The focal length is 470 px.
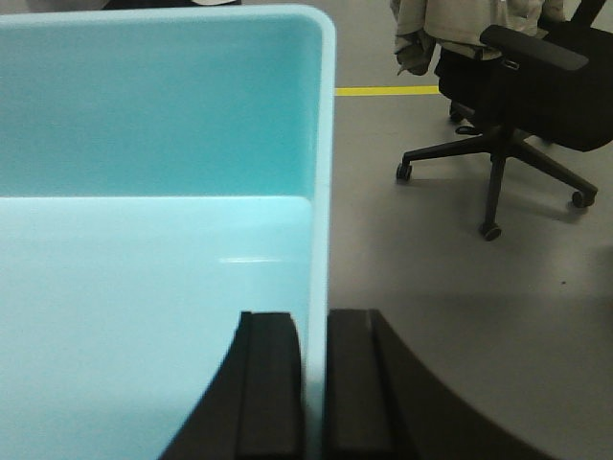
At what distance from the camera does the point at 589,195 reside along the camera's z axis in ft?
5.046

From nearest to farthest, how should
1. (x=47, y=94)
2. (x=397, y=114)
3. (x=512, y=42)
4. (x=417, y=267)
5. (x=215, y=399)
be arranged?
1. (x=215, y=399)
2. (x=47, y=94)
3. (x=512, y=42)
4. (x=417, y=267)
5. (x=397, y=114)

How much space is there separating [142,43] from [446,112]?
1.943 metres

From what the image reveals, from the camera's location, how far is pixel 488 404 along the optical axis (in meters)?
1.135

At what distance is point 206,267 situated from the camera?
0.254 m

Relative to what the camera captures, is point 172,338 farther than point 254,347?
Yes

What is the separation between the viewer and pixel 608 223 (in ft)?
4.692

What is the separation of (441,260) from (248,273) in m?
1.275

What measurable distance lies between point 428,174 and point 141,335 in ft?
5.244

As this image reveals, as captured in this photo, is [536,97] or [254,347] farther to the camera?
[536,97]

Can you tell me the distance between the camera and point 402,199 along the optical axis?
1652 mm

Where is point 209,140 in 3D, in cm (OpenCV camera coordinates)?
(-5.0, -3.8, 24.4)

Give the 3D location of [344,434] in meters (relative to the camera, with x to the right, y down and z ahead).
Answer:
(0.006, 0.035, 0.076)

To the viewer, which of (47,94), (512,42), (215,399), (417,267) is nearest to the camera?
(215,399)

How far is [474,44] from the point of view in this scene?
3.944ft

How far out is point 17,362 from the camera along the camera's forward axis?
23.3 centimetres

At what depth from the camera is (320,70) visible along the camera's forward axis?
17.9 centimetres

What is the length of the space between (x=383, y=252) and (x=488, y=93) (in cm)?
55.4

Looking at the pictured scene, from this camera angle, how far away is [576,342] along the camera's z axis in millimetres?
1244

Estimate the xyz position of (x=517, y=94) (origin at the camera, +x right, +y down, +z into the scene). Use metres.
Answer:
(0.536, -0.303, 1.209)

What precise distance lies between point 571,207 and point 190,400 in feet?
5.396

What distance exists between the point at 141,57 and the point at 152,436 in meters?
0.168

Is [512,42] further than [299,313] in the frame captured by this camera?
Yes
